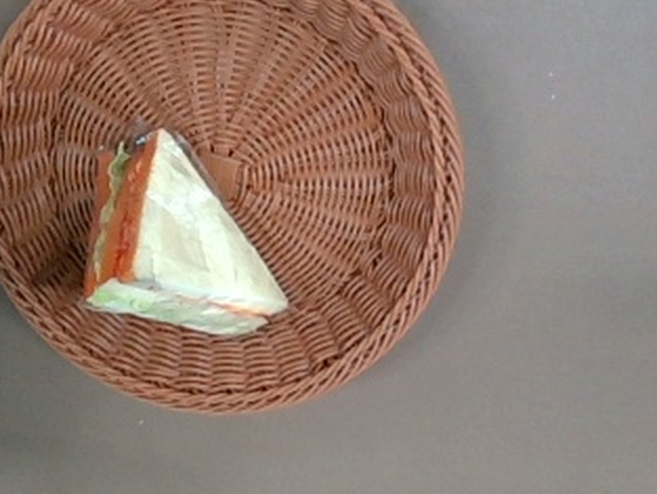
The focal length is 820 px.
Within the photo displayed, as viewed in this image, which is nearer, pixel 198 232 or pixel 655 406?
pixel 198 232

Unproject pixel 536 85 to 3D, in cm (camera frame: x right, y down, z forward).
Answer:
(12.7, -10.0, 51.5)

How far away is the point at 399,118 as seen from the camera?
493mm

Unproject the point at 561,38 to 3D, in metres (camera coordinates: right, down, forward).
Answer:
(0.140, -0.126, 0.507)

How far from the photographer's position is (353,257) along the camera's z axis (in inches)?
20.91

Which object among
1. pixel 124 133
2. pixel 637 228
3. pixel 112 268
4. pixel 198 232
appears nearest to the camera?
pixel 112 268

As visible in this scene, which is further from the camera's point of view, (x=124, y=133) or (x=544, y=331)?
(x=544, y=331)

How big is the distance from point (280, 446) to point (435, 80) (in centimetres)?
28.8

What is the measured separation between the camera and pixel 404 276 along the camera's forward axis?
503 millimetres

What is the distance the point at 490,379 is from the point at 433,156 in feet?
0.604

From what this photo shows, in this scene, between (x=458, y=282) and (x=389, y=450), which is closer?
(x=458, y=282)

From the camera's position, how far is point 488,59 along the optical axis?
510mm

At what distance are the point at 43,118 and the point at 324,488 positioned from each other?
0.330m

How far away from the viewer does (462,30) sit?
0.504 m

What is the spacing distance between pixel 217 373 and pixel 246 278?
0.267 feet

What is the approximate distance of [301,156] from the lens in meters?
0.509

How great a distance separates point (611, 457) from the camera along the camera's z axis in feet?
1.955

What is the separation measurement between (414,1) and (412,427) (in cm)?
29.1

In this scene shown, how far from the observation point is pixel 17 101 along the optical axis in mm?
472

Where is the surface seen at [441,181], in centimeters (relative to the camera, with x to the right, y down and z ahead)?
(6.4, -3.7, 47.4)

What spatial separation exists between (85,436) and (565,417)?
1.138 feet

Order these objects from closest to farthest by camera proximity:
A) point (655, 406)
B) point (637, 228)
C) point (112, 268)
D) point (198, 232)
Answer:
point (112, 268) → point (198, 232) → point (637, 228) → point (655, 406)

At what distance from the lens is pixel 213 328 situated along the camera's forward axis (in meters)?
0.511
